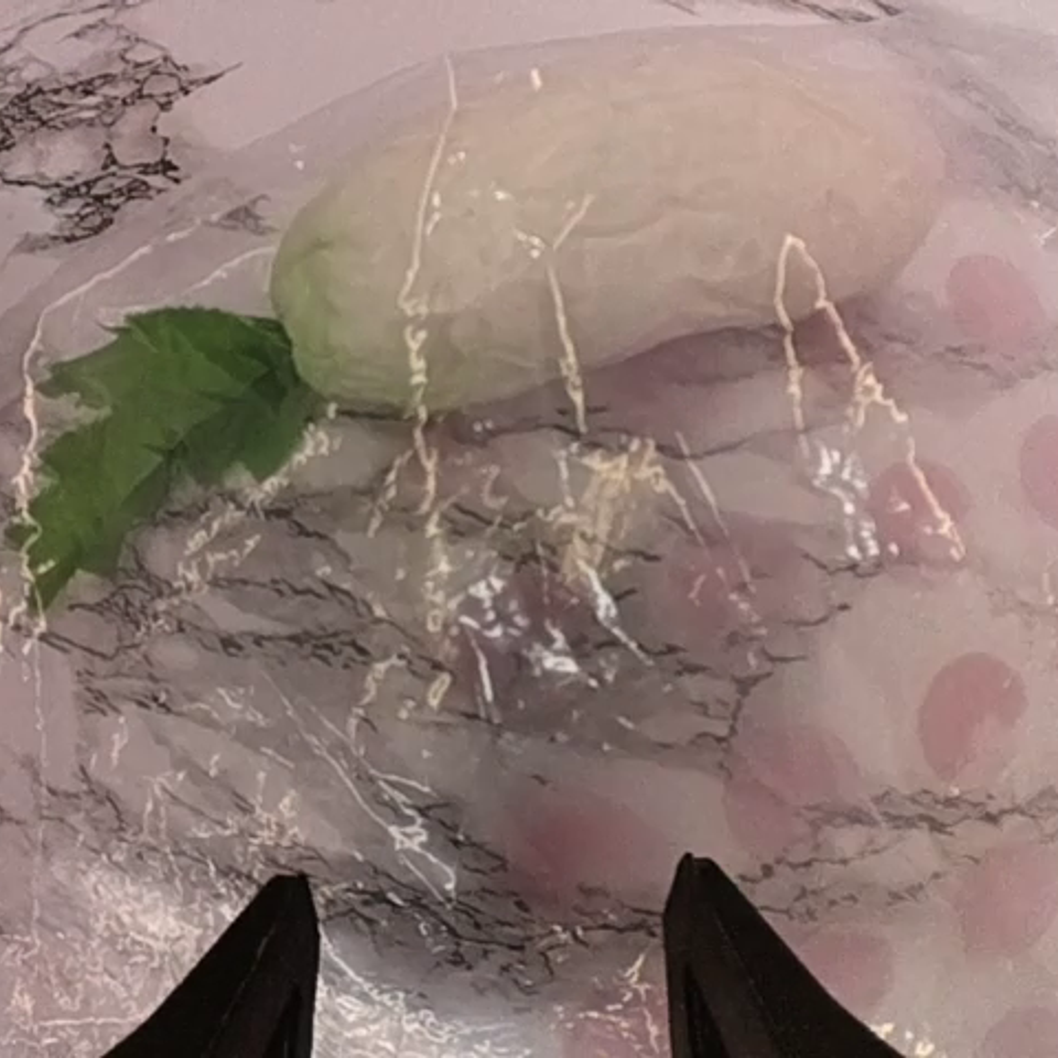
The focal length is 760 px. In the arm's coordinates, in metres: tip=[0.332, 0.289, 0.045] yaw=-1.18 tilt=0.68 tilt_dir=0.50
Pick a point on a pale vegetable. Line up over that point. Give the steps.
Pale vegetable: pixel (602, 208)
Where the gripper would land: (504, 851)
Gap right in the picture ≈ 0.017 m
Gap up in the picture ≈ 0.094 m
Picture right, in the arm's axes = (cos(yaw), sin(yaw)) = (cos(-1.18), sin(-1.18)) = (0.381, -0.925)
Picture up, in the arm's axes = (-sin(yaw), cos(yaw)) = (0.925, 0.381)
Move = gap right × picture right + gap up × picture up = 0.017 × (0.381, -0.925) + 0.094 × (0.925, 0.381) = (0.093, 0.020) m
Goal = tip + move = (0.332, 0.289) + (0.093, 0.020) = (0.425, 0.309) m
Distance to move = √(0.093² + 0.020²) = 0.095 m
Already lined up (within 0.02 m)? 0.095 ≥ 0.02, so no
